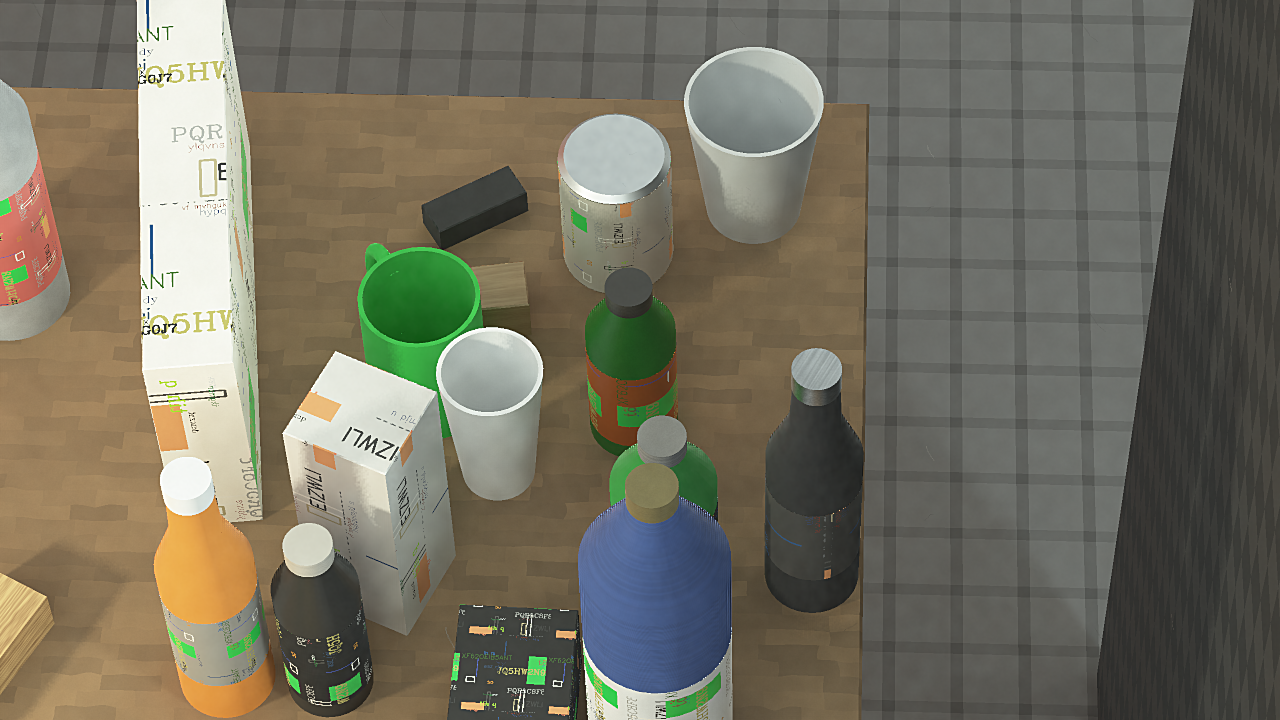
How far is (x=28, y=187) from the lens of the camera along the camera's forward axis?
2.559 metres

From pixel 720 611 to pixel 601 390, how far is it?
0.974 feet

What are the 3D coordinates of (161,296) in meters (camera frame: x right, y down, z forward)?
(-0.295, -0.039, 2.463)

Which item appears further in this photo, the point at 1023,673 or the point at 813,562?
the point at 1023,673

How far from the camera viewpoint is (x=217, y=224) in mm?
2493

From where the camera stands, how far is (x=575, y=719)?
2484mm

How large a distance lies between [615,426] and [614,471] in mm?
126

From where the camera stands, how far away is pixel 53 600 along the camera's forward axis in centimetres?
255.3

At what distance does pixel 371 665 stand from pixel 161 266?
0.922 feet

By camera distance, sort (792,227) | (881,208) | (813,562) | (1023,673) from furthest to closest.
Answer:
(881,208)
(1023,673)
(792,227)
(813,562)

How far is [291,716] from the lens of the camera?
8.207 ft

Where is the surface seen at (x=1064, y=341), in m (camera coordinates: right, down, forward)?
(0.384, -0.017, 3.618)

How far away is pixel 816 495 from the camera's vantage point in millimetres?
2421

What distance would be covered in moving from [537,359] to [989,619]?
1.037m

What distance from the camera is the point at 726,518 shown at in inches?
101.44

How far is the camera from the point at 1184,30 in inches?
150.31

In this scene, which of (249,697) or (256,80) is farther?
(256,80)
